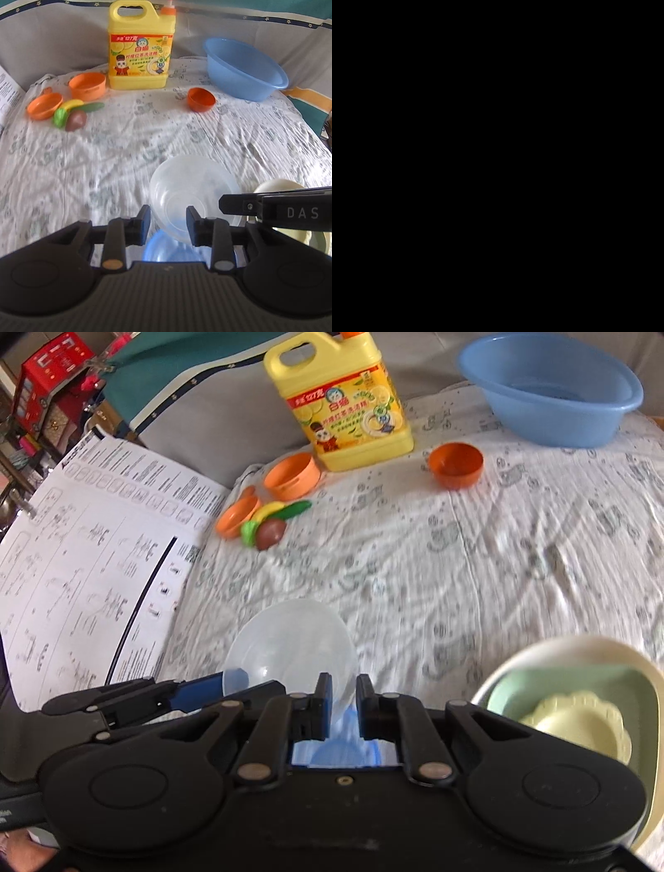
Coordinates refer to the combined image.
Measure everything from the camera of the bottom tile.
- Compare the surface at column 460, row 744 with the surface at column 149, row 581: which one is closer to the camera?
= surface at column 460, row 744
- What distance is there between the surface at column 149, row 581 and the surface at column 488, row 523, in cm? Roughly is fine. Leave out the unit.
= 57
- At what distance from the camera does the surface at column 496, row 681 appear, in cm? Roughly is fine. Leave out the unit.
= 20
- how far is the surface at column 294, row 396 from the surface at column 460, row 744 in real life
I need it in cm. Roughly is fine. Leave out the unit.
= 44
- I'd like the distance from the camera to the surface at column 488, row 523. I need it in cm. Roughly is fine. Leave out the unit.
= 29
